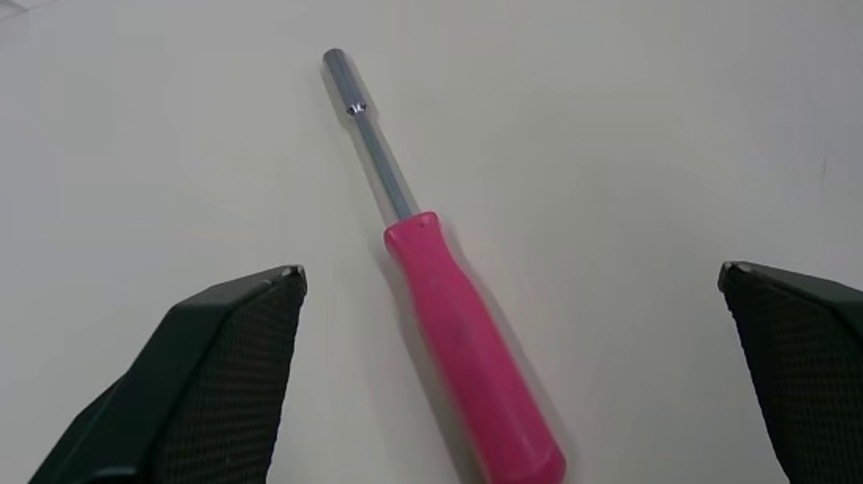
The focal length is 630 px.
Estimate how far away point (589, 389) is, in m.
0.17
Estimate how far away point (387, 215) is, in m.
0.21
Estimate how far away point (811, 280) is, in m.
0.08
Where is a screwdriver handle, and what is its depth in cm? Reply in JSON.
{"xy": [520, 456], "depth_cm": 14.6}
